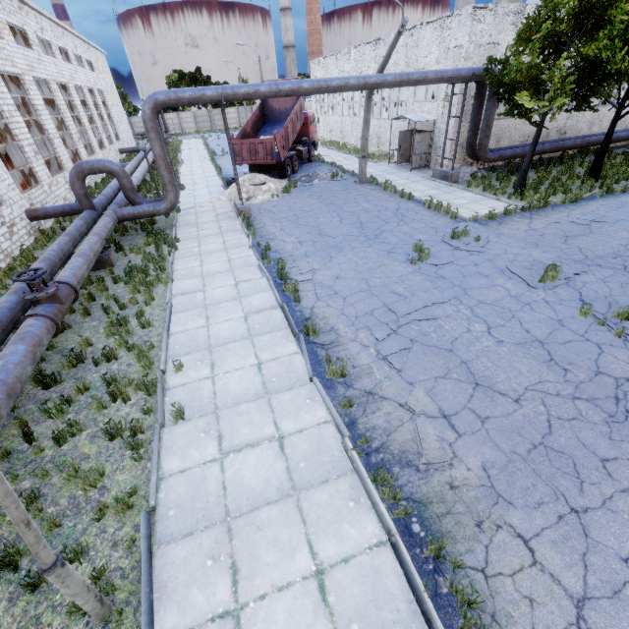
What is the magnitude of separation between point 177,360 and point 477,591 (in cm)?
623

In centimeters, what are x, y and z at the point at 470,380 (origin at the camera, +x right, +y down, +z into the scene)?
(308, 131, 622)

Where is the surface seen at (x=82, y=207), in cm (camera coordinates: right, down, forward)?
(-1044, -479, 1412)

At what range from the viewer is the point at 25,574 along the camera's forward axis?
410cm

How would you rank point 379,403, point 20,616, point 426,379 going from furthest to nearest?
point 426,379 → point 379,403 → point 20,616

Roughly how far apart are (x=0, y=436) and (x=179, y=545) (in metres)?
4.48

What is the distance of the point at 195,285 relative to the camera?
33.6 feet

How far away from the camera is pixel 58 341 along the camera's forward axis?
8273mm

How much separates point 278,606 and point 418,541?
1.88 metres

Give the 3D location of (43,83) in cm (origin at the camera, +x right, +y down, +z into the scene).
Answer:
(-1897, -1621, 2203)

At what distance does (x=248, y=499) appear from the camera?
4668 millimetres

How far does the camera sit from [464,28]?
658 inches

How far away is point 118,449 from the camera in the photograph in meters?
5.51

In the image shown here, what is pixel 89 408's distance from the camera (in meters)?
6.33

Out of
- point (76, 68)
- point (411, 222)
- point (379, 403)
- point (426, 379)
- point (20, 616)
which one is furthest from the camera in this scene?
point (76, 68)

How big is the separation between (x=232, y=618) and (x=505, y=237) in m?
13.0

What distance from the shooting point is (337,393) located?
6191 millimetres

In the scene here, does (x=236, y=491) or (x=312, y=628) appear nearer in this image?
(x=312, y=628)

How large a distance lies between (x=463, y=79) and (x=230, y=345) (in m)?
17.6

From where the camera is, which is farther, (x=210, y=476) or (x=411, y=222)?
(x=411, y=222)

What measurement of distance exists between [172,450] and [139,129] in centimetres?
7366

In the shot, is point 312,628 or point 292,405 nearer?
point 312,628

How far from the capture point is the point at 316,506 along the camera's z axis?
178 inches
